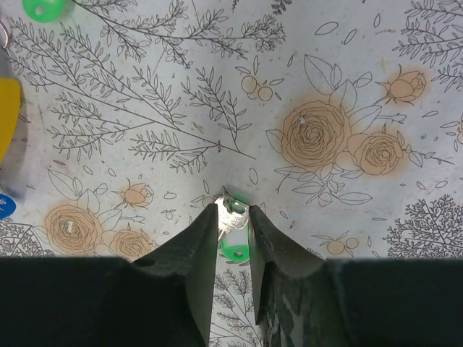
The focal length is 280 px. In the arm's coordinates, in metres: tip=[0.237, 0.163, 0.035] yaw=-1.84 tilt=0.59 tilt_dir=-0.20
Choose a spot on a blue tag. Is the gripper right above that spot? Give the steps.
Blue tag: at (7, 204)
Spot straight below the gripper: (235, 192)
Error right in the image ≈ -0.145 m
Error up in the image ≈ -0.007 m
Image right, in the arm's axes = (cos(yaw), sin(yaw)) = (cos(-1.84), sin(-1.84)) = (-0.266, -0.964)
Image up, in the arm's axes = (-sin(yaw), cos(yaw)) = (0.964, -0.266)
Move = error right * image right + error up * image up = -0.145 * (-0.266, -0.964) + (-0.007) * (0.964, -0.266) = (0.032, 0.142) m
Goal = tip + move = (0.237, 0.163) + (0.032, 0.142) = (0.269, 0.305) m
Length of the move = sqrt(0.032^2 + 0.142^2) = 0.146 m
Lined up (within 0.02 m)? 0.146 >= 0.02, so no
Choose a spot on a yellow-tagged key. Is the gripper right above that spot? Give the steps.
Yellow-tagged key: at (10, 88)
Spot straight below the gripper: (235, 192)
Error right in the image ≈ -0.129 m
Error up in the image ≈ 0.064 m
Image right, in the arm's axes = (cos(yaw), sin(yaw)) = (cos(-1.84), sin(-1.84)) = (-0.266, -0.964)
Image up, in the arm's axes = (-sin(yaw), cos(yaw)) = (0.964, -0.266)
Move = error right * image right + error up * image up = -0.129 * (-0.266, -0.964) + 0.064 * (0.964, -0.266) = (0.096, 0.107) m
Goal = tip + move = (0.237, 0.163) + (0.096, 0.107) = (0.333, 0.270) m
Length of the move = sqrt(0.096^2 + 0.107^2) = 0.144 m
Lined up (within 0.02 m)? 0.144 >= 0.02, so no
